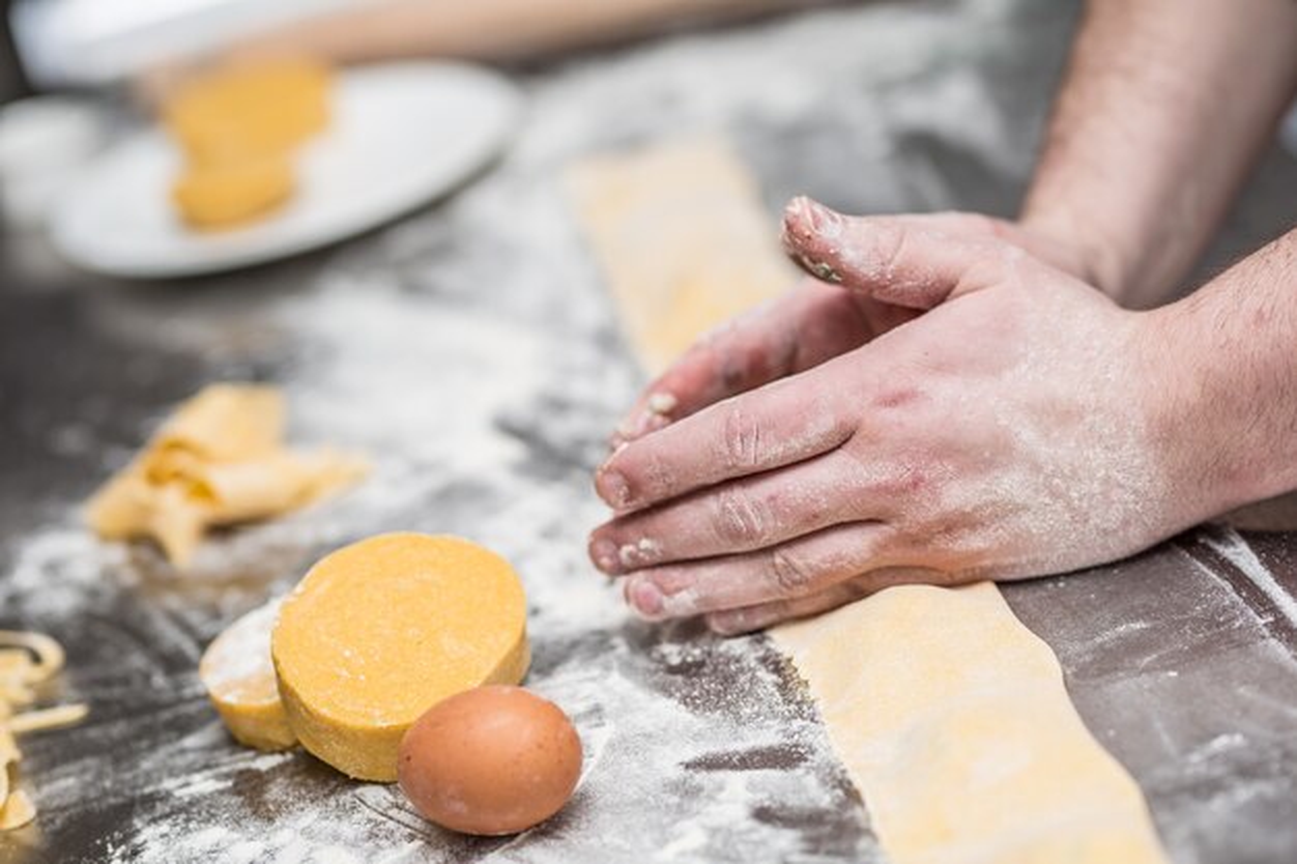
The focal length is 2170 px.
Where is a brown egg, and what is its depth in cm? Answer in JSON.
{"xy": [490, 761], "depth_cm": 62.1}
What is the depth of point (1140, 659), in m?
0.65
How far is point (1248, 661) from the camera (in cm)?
63.5
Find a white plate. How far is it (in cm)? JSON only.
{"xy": [336, 175], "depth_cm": 111.3}
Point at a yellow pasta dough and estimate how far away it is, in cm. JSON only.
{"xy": [216, 473], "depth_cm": 82.9}
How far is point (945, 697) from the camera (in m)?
0.64
